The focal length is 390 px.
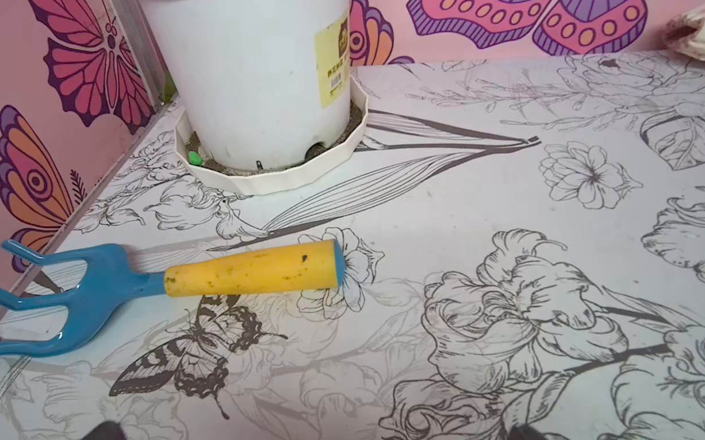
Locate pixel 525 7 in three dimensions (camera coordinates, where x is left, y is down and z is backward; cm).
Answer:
(-16.5, -19.3, -39.6)

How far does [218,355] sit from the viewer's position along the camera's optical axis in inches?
7.79

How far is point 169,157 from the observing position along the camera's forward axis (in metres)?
0.335

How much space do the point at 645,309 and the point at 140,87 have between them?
519 mm

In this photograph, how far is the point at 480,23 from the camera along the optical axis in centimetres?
41.0

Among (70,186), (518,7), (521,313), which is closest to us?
(521,313)

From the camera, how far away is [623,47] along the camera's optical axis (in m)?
0.408

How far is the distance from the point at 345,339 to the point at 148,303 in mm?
123

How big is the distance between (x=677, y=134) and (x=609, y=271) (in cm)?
14.4

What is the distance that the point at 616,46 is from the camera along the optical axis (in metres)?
0.408

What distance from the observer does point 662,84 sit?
33.9 centimetres

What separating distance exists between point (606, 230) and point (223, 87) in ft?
0.813

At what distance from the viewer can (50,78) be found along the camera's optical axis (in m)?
0.337

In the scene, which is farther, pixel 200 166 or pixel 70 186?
pixel 70 186

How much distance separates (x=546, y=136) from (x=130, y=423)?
0.319 meters

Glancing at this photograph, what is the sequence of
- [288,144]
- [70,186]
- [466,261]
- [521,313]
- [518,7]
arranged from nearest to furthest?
[521,313] → [466,261] → [288,144] → [70,186] → [518,7]

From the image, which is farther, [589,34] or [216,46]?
[589,34]

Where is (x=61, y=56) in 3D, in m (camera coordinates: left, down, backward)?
(0.279, -0.146, -0.349)

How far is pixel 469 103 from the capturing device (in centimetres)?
34.7

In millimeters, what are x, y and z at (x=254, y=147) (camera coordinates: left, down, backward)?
(74, -50, -282)

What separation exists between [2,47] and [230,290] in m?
0.287

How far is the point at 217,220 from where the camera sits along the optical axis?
271 millimetres

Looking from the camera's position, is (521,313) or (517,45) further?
(517,45)
